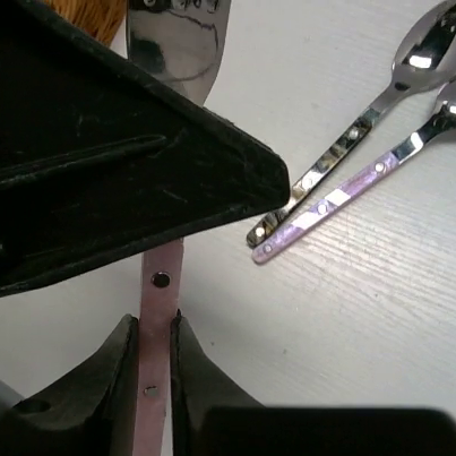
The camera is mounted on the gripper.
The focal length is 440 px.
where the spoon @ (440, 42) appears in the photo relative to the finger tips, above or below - above
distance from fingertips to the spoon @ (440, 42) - 28 cm
